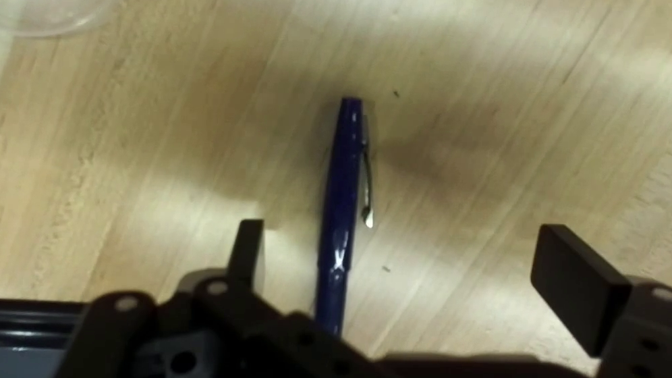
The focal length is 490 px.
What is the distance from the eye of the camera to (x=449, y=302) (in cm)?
18.4

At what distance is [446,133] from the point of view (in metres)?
0.167

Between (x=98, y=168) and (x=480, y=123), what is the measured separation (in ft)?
0.432

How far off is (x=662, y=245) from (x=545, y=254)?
56 millimetres

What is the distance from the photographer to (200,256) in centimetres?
17.8

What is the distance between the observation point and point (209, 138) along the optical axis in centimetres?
16.6

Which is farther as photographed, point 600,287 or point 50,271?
point 50,271

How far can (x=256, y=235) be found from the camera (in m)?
0.139

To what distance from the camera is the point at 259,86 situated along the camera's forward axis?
16.2 centimetres

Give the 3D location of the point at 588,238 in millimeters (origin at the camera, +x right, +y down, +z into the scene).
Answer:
(89, 17, 180)

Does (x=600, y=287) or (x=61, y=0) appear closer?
(x=600, y=287)

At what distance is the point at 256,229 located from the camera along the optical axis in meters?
0.143

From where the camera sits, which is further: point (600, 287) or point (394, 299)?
point (394, 299)

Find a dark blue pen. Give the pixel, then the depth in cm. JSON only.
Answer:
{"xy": [343, 205], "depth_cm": 16.2}

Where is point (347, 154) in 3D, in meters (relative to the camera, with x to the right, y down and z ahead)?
(0.004, -0.011, 0.159)

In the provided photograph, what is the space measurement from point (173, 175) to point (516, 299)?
0.431ft

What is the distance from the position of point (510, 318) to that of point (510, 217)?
39 millimetres

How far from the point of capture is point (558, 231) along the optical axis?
152 mm
